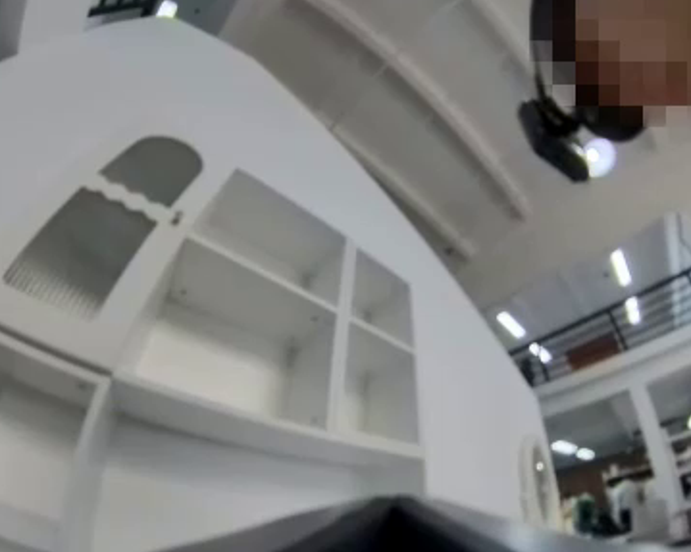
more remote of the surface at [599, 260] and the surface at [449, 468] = The surface at [599, 260].
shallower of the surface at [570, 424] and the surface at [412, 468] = The surface at [412, 468].
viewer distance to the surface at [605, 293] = 4.92m.
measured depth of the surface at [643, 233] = 4.05m.
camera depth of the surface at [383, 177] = 5.33m.
